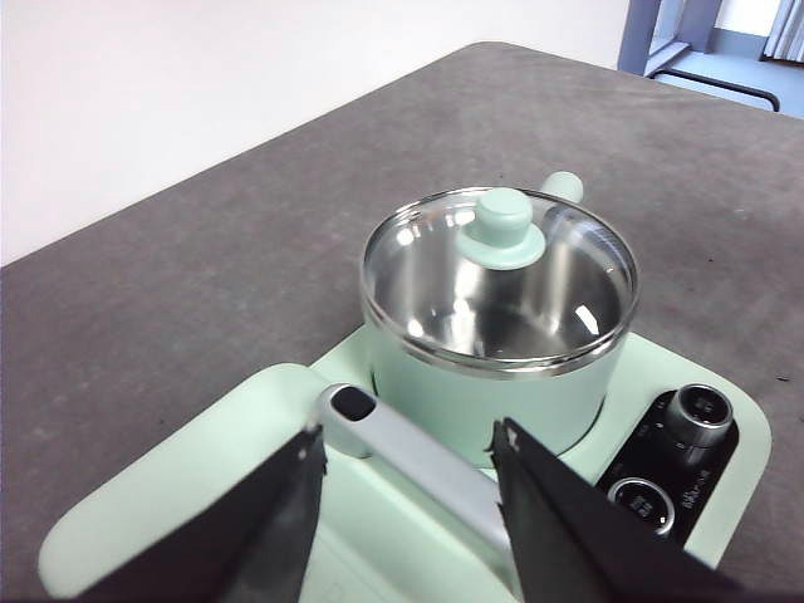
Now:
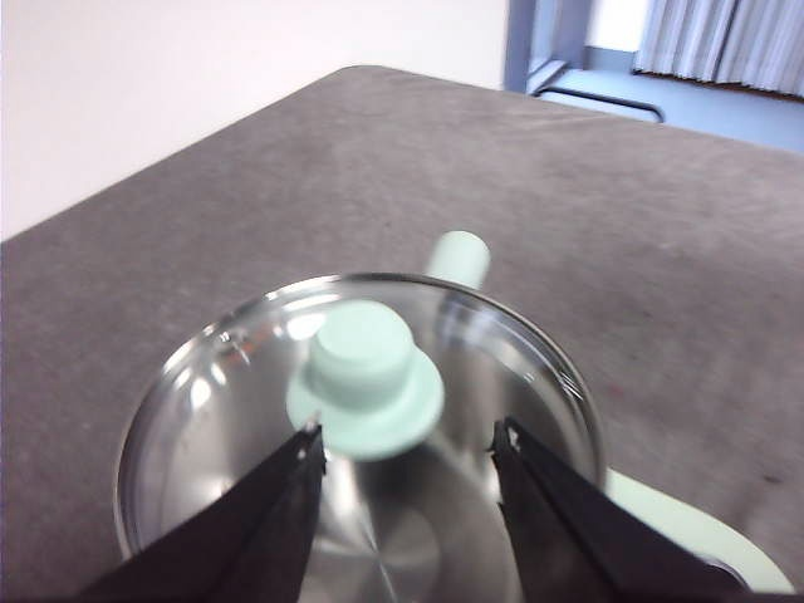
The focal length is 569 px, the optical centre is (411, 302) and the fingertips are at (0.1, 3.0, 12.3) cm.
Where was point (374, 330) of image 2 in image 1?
[514, 200]
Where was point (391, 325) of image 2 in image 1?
[524, 200]
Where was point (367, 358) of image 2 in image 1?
[509, 213]
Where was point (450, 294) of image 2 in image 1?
[555, 206]
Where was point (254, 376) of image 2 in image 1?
[433, 240]
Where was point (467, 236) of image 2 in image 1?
[570, 177]
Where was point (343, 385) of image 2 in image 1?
[492, 226]
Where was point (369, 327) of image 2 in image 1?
[512, 198]
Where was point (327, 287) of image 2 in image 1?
[474, 193]
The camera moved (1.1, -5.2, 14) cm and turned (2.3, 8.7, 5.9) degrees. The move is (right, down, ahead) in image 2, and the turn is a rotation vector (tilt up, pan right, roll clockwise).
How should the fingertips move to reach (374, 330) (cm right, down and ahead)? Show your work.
In image 1: (514, 200)
Lens distortion: small
With the camera's turn undone = (514, 200) rotated by (-2.3, -8.7, -5.9) degrees = (417, 219)
Disparity in y = 219 − 330 = -111 px
Pixels from centre = 219 − 302 = -83 px
Depth = (focal length × move down − pixels from centre × move ahead) / disparity = (569 × (-5.2) − (-83) × 14) / (-111) = (-2958.8 − (-1162)) / (-111) = -1796.8 / (-111) = 16.2 cm
Right of the camera = (x − centre x) × depth / focal length = (374 − 411) × 16.2 / 569 = -1.1 cm
Down from the camera = (y − centre y) × depth / focal length = (330 − 302) × 16.2 / 569 = 0.8 cm
Offset = (right, down, depth) − fingertips = (-1.1, 0.8, 16.2) − (0.1, 3.0, 12.3) = (-1.2, -2.2, 3.9) cm
Would the fingertips close on that exact spot? no
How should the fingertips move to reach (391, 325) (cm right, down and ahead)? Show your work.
In image 1: (524, 200)
Lens distortion: small
With the camera's turn undone = (524, 200) rotated by (-2.3, -8.7, -5.9) degrees = (426, 219)
Disparity in y = 219 − 325 = -106 px
Pixels from centre = 219 − 302 = -83 px
Depth = (focal length × move down − pixels from centre × move ahead) / disparity = (569 × (-5.2) − (-83) × 14) / (-106) = (-2958.8 − (-1162)) / (-106) = -1796.8 / (-106) = 17.0 cm
Right of the camera = (x − centre x) × depth / focal length = (391 − 411) × 17.0 / 569 = -0.6 cm
Down from the camera = (y − centre y) × depth / focal length = (325 − 302) × 17.0 / 569 = 0.7 cm
Offset = (right, down, depth) − fingertips = (-0.6, 0.7, 17.0) − (0.1, 3.0, 12.3) = (-0.7, -2.3, 4.7) cm
Would the fingertips close on that exact spot? no
